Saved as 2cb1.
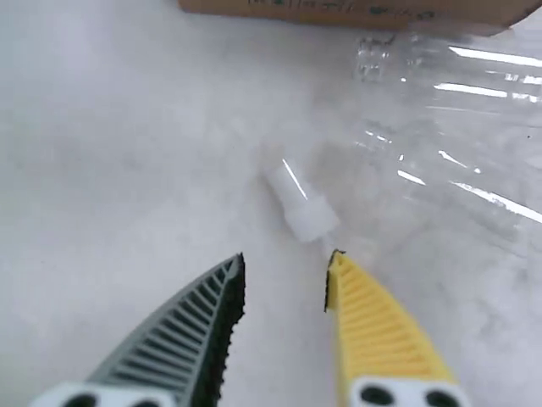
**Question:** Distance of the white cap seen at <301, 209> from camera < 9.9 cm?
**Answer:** No.

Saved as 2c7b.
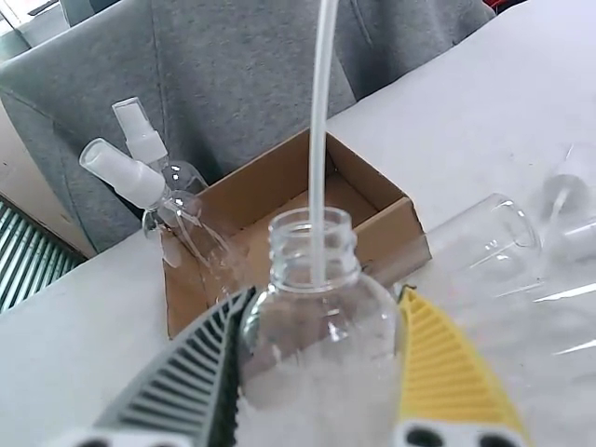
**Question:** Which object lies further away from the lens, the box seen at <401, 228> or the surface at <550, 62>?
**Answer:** The surface at <550, 62>.

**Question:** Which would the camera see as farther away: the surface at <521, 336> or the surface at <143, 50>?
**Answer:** The surface at <143, 50>.

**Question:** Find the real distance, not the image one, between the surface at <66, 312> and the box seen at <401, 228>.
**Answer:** Approximately 31.6 cm.

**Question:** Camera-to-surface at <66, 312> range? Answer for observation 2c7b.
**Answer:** Approximately 38.4 cm.

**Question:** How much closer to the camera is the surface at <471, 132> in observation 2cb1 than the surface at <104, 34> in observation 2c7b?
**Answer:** 18.8 cm.

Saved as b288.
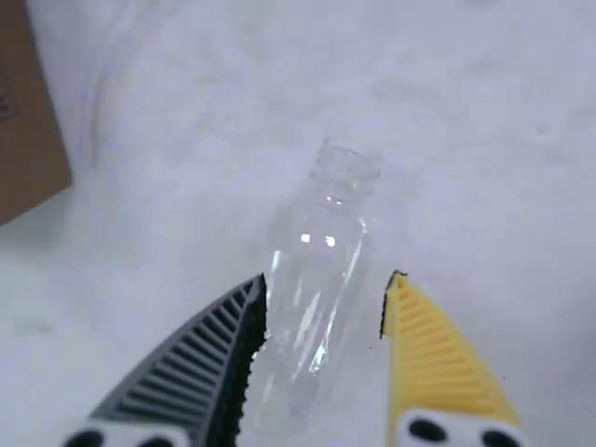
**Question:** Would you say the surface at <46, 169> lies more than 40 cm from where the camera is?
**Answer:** No.

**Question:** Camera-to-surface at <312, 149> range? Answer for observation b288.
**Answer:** Approximately 15.3 cm.

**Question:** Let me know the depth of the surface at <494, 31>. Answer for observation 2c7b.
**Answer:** Approximately 44.6 cm.

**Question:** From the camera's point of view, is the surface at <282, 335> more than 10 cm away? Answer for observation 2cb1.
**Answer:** Yes.

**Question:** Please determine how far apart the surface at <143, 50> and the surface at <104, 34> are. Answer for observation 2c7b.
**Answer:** Approximately 3.6 cm.

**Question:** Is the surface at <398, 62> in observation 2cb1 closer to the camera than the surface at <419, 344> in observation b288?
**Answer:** No.

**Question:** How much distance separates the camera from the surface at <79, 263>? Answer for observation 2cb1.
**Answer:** Approximately 19.1 cm.

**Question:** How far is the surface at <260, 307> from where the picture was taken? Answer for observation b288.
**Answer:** Approximately 11.8 cm.

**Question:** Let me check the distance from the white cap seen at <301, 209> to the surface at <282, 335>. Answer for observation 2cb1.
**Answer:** Approximately 6.8 cm.

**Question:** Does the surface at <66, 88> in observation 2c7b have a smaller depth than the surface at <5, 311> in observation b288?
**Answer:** No.

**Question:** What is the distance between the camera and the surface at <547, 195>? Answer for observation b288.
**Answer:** Approximately 14.3 cm.

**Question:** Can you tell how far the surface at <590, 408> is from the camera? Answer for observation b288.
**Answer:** Approximately 17.7 cm.

